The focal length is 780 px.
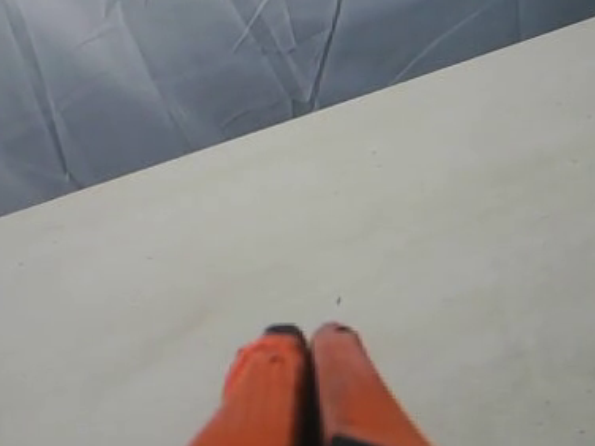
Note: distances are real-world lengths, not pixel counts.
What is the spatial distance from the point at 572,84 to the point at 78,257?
44.2 centimetres

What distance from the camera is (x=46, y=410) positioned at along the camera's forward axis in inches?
21.03

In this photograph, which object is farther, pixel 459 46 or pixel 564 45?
pixel 459 46

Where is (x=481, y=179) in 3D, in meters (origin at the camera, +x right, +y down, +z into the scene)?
(0.143, -0.034, 0.604)

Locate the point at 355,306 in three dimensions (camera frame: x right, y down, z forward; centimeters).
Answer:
(4.0, 5.7, 53.8)

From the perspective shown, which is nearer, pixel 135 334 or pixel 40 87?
pixel 135 334

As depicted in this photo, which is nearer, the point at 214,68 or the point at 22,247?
the point at 22,247

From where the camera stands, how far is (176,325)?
56.4 centimetres

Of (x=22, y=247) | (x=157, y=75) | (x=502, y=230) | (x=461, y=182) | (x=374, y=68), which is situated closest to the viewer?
(x=502, y=230)

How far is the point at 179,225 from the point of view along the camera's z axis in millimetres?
648

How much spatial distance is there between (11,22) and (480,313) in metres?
0.52

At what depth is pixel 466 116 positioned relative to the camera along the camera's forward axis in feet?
2.19

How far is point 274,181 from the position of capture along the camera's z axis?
2.175 ft

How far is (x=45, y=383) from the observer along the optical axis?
0.55 m

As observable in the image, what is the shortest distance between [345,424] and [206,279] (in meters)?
0.51

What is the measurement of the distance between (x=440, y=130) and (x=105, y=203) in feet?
0.99

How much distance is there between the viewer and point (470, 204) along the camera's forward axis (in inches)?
23.01

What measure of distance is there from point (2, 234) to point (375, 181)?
1.095ft

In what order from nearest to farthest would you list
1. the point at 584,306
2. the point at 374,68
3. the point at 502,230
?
the point at 584,306
the point at 502,230
the point at 374,68

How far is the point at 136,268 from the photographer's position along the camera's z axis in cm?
61.9

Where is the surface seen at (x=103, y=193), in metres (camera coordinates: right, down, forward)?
(-0.176, -0.027, 0.708)

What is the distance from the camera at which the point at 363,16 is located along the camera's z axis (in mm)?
835

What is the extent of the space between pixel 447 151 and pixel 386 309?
0.565ft
